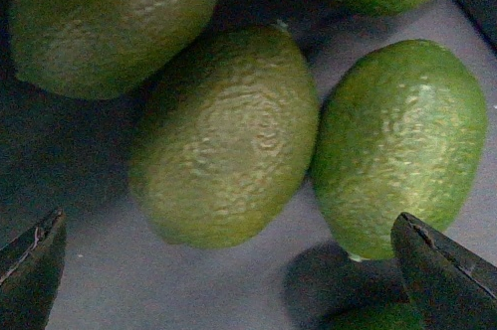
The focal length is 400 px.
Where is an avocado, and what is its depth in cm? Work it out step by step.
Location: (225, 136)
Edges: (207, 248), (240, 29)
Apparent size = sqrt((240 - 207)^2 + (248 - 29)^2) = 221 px
Physical size: about 8.0 cm
Depth = focal length * physical size / apparent size = 400 * 8.0 / 221 = 14.5 cm
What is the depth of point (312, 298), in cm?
17.9
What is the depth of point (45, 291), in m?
0.09
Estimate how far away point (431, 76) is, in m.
0.14
